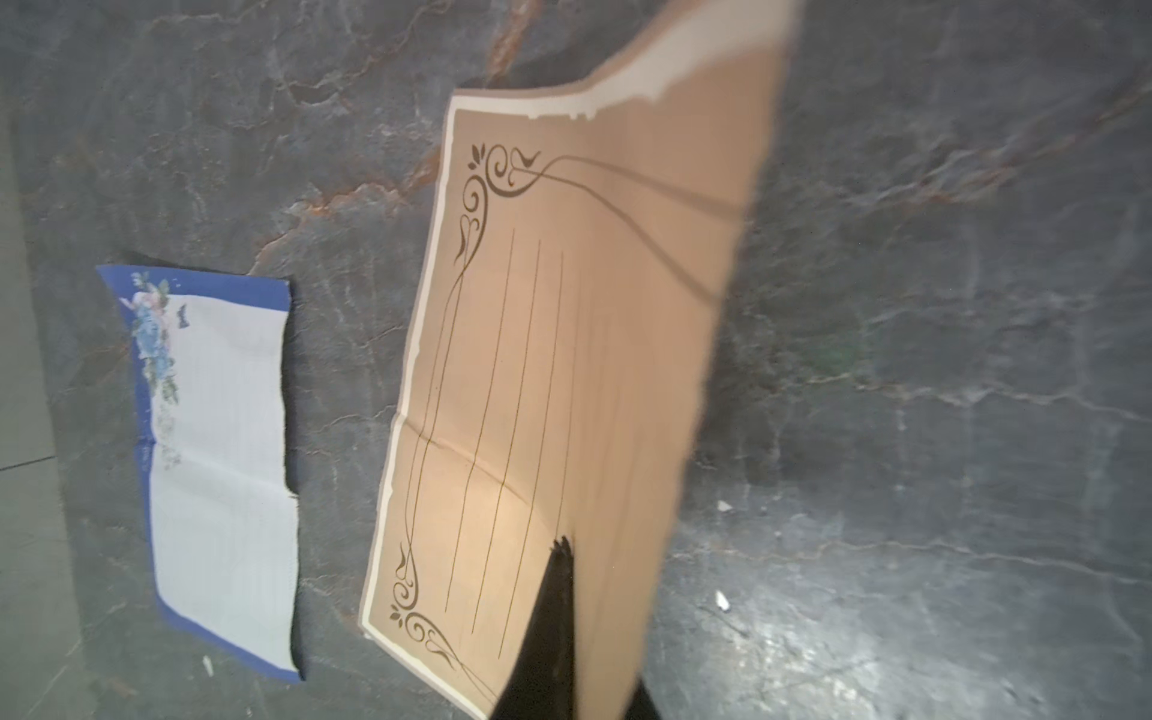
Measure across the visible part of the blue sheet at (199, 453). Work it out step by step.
True size ≈ 17.2 cm
Edge pixels: (193, 271), (207, 638)
Size in pixels = √((207 - 193)² + (638 - 271)²) = 367 px
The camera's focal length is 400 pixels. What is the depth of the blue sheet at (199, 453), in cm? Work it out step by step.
Depth = focal length × true size / size in pixels = 400 × 17.2 / 367 = 18.7 cm
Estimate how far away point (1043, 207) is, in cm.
7.4
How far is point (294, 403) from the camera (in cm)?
15.9
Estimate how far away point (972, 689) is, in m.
0.086
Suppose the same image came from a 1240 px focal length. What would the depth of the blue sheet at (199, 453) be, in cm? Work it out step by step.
Depth = focal length × true size / size in pixels = 1240 × 17.2 / 367 = 58.1 cm
